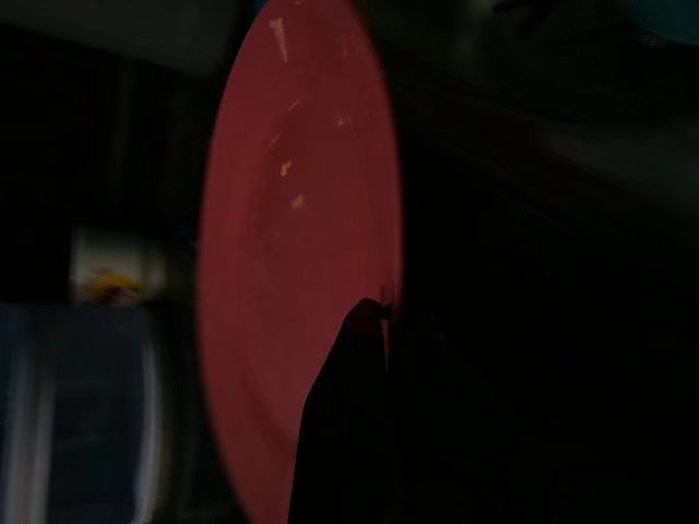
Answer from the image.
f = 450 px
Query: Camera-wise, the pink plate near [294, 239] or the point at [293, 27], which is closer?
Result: The point at [293, 27].
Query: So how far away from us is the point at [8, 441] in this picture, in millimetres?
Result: 344 mm.
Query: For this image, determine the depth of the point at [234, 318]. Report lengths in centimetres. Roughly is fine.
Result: 23 cm.
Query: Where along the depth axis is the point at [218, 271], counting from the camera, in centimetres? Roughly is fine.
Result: 24 cm.
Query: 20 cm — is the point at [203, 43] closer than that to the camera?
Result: Nope.
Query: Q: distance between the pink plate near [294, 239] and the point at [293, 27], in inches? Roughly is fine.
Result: 3 in.
